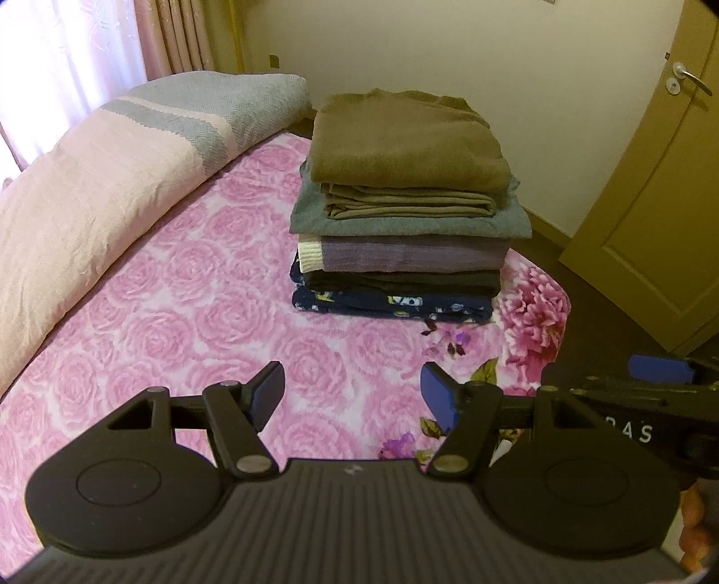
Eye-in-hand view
the point at <99, 74> vs the point at <559, 312> closest - the point at <559, 312>
the point at <216, 171> distance from lens - 69.5 cm
the point at <266, 251> depth (from camera) - 59.3 cm
the point at <527, 272> camera depth - 58.1 cm
depth reading for the point at <488, 45> - 97.4 cm
depth reading for the point at <572, 263> - 124.9 cm
